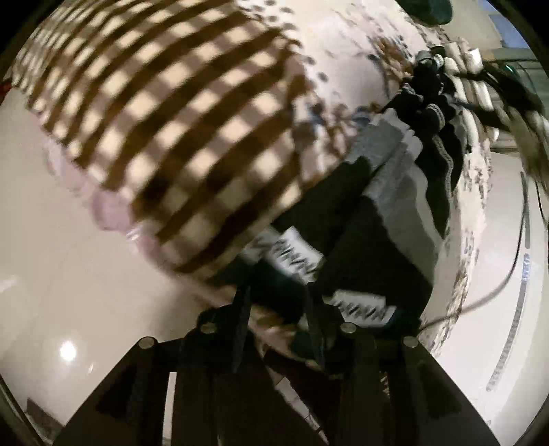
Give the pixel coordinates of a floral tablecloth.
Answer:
[347,45]

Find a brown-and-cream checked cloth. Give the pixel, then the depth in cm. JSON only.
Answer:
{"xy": [178, 113], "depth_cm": 9.8}

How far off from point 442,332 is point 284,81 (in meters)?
0.688

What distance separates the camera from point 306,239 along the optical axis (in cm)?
13.1

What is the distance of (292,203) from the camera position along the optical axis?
136mm

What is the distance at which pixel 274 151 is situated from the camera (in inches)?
4.91

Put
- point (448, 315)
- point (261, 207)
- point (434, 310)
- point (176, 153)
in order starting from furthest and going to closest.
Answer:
point (448, 315) > point (434, 310) > point (261, 207) > point (176, 153)

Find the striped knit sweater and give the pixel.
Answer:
[384, 220]

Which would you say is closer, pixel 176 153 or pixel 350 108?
pixel 176 153

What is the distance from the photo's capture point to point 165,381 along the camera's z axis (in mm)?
60

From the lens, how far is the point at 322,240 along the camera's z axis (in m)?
0.132

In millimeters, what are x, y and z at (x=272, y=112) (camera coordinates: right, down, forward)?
(-4, -77, 121)

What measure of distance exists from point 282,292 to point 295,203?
0.058 metres

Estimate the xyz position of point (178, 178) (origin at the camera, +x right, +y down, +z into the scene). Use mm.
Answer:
(-57, -30, 107)

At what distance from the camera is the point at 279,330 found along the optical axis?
13.1 cm

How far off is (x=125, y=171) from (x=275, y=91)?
0.109 m

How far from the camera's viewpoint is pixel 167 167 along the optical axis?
0.104 metres

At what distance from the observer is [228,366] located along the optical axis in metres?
0.063

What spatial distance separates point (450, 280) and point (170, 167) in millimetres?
551

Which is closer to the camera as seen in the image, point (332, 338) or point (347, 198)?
point (332, 338)
